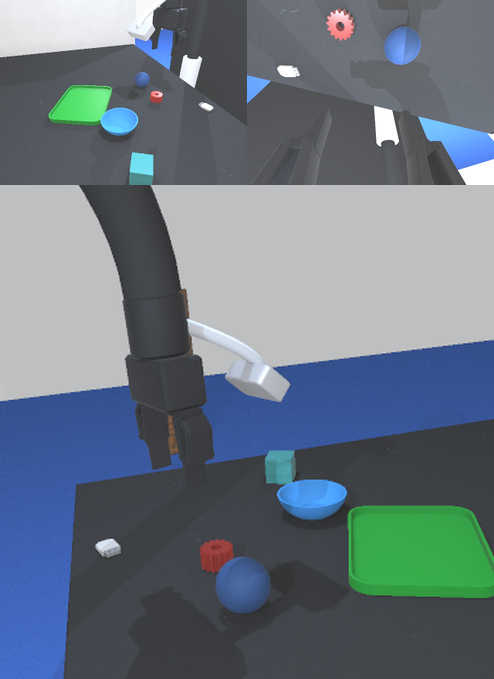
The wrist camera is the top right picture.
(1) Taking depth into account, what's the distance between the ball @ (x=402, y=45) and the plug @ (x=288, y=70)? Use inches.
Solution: 8.9 inches
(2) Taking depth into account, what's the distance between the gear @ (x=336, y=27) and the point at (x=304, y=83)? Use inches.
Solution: 6.2 inches
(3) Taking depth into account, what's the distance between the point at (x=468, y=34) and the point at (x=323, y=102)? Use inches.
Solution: 26.7 inches
